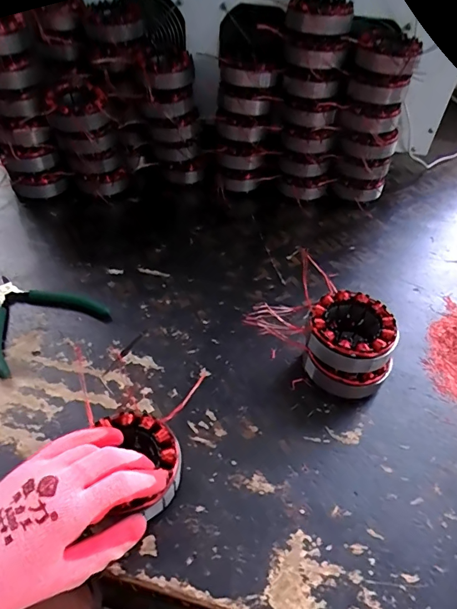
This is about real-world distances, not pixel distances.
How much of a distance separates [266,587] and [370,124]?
56.9 cm

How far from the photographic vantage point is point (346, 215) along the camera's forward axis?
67.5 cm

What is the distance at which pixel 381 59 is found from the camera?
21.71 inches

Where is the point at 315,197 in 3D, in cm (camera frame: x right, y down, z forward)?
(14.4, -17.6, 69.0)

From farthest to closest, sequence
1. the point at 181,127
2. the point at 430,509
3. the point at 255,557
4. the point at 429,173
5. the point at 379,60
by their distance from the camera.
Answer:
the point at 429,173
the point at 181,127
the point at 379,60
the point at 430,509
the point at 255,557

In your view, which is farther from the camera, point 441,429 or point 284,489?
point 441,429

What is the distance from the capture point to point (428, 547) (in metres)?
0.340

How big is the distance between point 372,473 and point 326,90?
0.508 metres

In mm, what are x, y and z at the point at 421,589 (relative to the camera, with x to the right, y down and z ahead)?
(147, 217, 319)

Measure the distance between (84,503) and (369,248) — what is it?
506mm

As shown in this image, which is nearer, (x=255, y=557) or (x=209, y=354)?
(x=255, y=557)

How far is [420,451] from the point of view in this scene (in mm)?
399

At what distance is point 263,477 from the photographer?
14.68 inches

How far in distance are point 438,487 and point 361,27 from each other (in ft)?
1.886

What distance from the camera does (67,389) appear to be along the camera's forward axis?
0.425m

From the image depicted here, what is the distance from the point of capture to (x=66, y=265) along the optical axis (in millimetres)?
561

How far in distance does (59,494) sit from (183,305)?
284 mm

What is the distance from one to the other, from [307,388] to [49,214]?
0.464 m

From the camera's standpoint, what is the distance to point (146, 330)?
48.6 centimetres

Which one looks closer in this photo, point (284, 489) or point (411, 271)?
point (284, 489)

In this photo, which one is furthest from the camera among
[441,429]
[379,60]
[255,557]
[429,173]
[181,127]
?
[429,173]

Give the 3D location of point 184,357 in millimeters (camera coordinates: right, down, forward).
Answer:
(-48, 58, 462)

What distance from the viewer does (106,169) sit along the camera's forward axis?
2.139 feet
